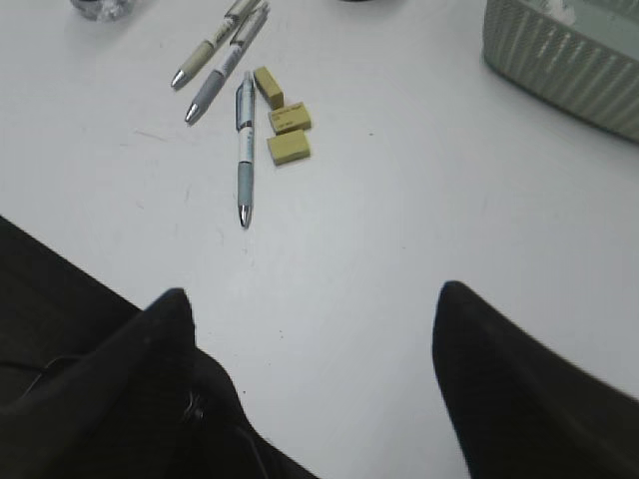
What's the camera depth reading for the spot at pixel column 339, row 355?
approx. 342 millimeters
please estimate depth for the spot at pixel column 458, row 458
approx. 318 millimeters
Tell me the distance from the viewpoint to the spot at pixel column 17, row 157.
approx. 406 millimeters
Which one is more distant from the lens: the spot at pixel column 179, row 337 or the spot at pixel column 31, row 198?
the spot at pixel column 31, row 198
